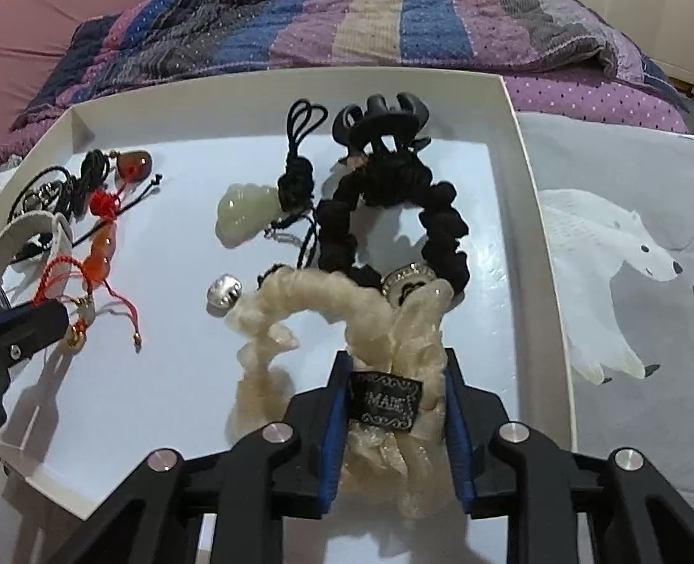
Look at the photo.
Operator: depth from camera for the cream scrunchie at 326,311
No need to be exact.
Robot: Around 13 cm.
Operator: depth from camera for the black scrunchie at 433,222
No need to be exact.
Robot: Around 15 cm.
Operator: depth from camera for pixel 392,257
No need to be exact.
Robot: Around 16 cm.
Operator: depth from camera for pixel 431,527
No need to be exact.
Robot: Around 10 cm.
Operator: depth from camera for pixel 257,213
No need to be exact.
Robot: Around 18 cm.
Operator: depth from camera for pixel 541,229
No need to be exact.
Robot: Around 13 cm.
